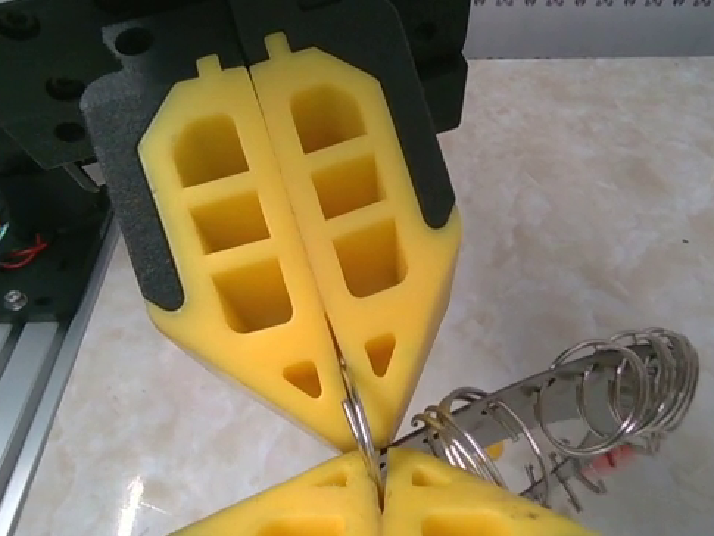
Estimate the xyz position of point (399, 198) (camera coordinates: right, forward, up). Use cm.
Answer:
(0.7, 9.1, 1.1)

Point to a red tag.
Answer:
[616,460]

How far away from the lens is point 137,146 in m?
0.090

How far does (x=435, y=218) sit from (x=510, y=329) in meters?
0.306

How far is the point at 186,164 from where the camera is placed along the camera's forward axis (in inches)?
3.63

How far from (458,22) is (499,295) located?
11.37 inches

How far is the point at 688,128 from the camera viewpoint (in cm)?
54.3

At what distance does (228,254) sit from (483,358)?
29.9 cm

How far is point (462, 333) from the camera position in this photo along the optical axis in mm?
378

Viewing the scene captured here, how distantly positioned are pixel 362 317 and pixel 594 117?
54.5cm

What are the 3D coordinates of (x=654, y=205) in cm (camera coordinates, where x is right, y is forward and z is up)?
(24.5, 46.4, 5.1)

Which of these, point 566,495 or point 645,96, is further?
point 645,96

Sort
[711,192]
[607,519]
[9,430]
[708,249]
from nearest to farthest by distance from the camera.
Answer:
[607,519]
[9,430]
[708,249]
[711,192]

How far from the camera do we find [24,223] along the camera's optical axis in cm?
41.9

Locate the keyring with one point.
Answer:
(602,382)

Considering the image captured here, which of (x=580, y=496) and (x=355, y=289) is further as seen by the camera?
(x=580, y=496)

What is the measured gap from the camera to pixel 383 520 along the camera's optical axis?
69 millimetres

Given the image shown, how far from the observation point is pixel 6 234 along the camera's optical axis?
1.422 feet

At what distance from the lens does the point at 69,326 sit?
1.287 ft
